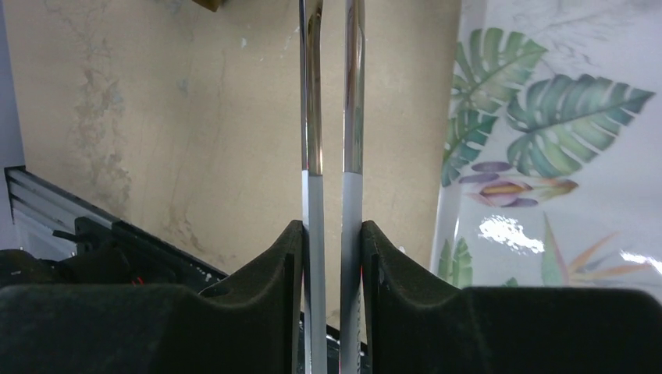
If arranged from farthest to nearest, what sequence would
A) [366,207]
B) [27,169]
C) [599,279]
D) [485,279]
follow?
1. [27,169]
2. [366,207]
3. [485,279]
4. [599,279]

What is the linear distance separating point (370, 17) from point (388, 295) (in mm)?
210

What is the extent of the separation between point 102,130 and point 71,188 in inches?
4.98

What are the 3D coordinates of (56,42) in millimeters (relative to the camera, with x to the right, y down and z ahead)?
(-336, -179, 398)

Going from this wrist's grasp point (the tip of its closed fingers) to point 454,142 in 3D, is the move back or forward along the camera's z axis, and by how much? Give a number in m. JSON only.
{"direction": "forward", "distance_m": 0.055}

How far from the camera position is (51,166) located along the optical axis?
46.9 centimetres

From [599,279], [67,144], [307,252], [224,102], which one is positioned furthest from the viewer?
[67,144]

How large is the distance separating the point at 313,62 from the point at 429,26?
0.367ft

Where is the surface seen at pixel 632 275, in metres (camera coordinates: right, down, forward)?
(0.166, 0.047, 0.187)

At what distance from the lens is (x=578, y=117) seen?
18.2cm

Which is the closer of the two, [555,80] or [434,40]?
[555,80]

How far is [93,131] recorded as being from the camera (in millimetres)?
403

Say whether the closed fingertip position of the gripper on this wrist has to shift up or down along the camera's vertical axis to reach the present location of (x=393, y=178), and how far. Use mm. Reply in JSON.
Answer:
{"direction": "up", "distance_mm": 26}

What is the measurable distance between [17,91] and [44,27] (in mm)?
126

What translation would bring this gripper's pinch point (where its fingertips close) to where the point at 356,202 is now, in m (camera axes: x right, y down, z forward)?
(0.009, -0.011, -0.015)

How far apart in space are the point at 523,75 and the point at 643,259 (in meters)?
0.121

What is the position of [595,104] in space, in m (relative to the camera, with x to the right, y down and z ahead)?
(0.137, -0.047, 0.177)

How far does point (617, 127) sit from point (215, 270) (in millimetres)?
353

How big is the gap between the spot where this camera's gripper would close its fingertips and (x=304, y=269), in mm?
25

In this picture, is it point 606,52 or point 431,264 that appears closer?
point 606,52

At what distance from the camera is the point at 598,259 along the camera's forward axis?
0.193 metres

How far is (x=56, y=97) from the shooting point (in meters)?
0.424

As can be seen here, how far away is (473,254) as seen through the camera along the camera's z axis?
226 mm

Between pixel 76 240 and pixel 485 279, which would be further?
pixel 76 240

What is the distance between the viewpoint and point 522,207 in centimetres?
20.5

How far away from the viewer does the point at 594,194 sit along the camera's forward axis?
186 millimetres

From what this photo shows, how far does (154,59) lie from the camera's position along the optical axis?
33.0 centimetres
